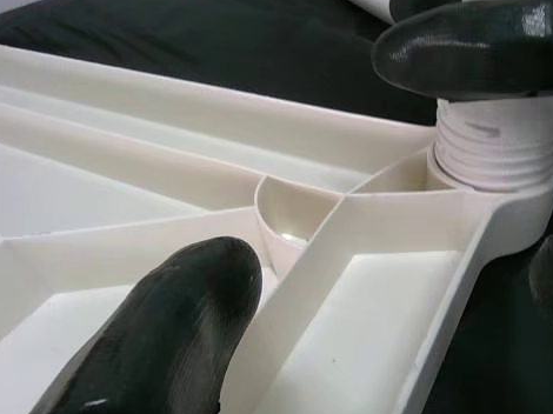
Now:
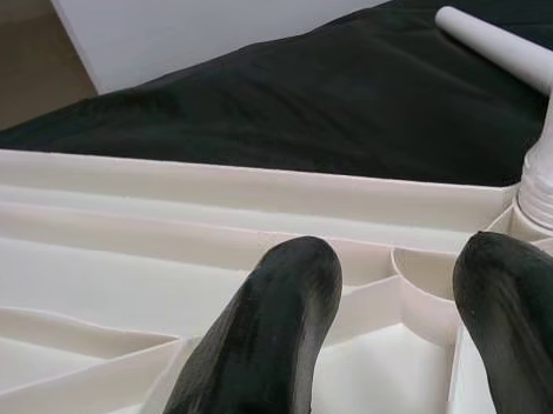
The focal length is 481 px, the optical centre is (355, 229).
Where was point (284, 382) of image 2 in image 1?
on the gripper
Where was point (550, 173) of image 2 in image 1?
moved
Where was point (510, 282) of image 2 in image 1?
on the gripper
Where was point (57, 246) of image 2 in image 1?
out of view
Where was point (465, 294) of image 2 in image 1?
on the gripper
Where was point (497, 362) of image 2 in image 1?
on the gripper
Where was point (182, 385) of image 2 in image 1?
on the gripper
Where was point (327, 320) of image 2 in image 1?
on the gripper
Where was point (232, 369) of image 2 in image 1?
on the gripper
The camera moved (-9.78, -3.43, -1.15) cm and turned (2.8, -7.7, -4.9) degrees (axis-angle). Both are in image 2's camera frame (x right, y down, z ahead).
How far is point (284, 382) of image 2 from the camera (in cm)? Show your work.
Match in image 1: it moves with the camera, so can't triangulate
Depth by eye ≈ 6.1 cm
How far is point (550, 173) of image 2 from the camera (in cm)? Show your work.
Match in image 1: it moved, so can't triangulate
Depth by eye ≈ 21.6 cm
